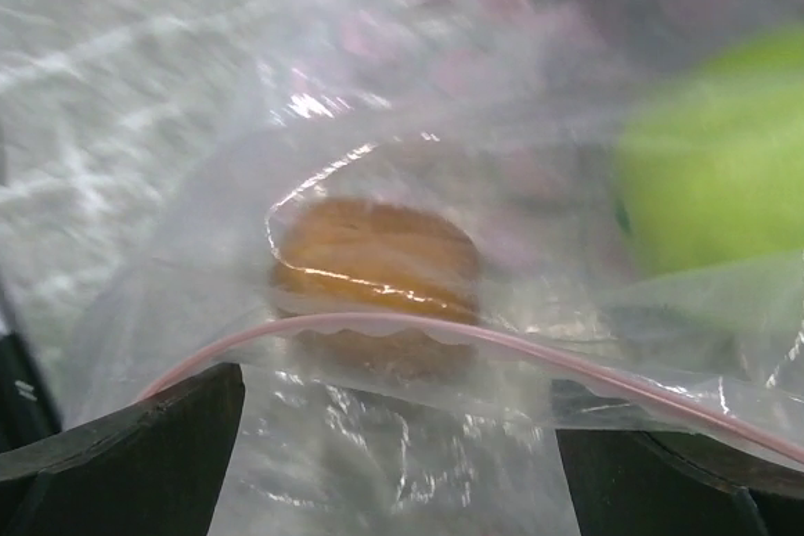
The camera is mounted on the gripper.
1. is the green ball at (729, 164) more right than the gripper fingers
yes
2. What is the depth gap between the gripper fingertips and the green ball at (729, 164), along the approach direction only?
around 7.5 cm
